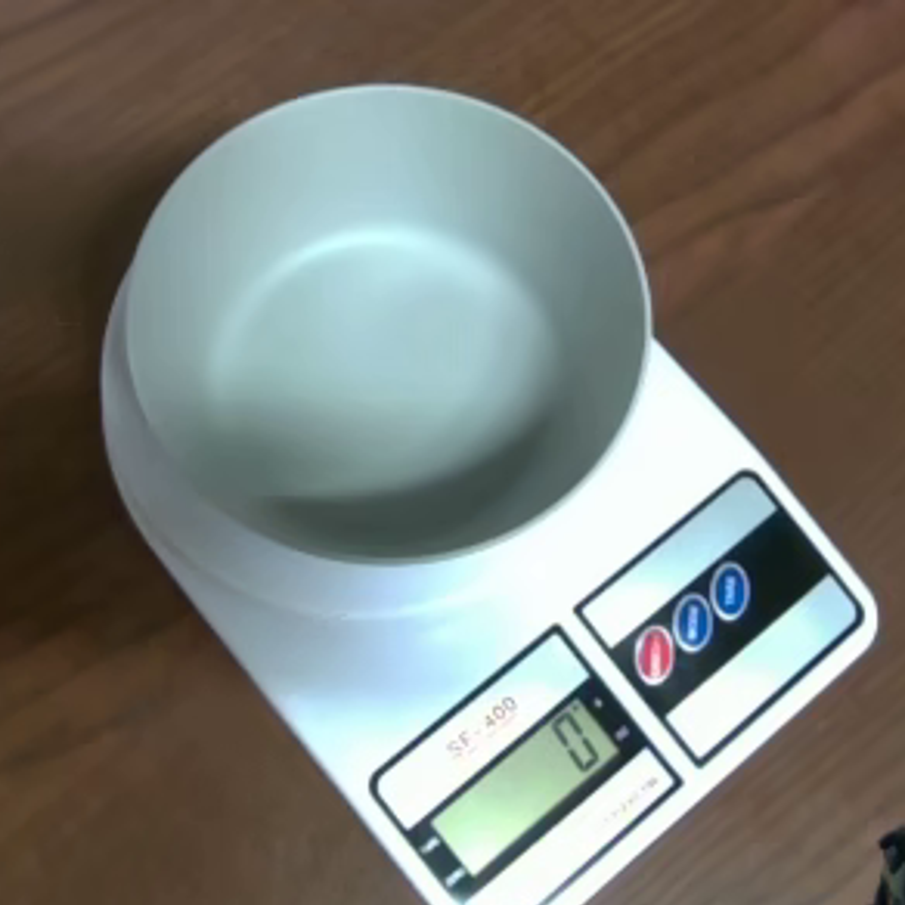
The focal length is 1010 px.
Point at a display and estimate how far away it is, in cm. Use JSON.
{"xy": [565, 748], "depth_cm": 27.1}
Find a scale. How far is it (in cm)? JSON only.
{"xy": [525, 686], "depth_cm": 27.2}
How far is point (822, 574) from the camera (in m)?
0.287
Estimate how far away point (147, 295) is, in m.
0.235
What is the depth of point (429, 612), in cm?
24.7
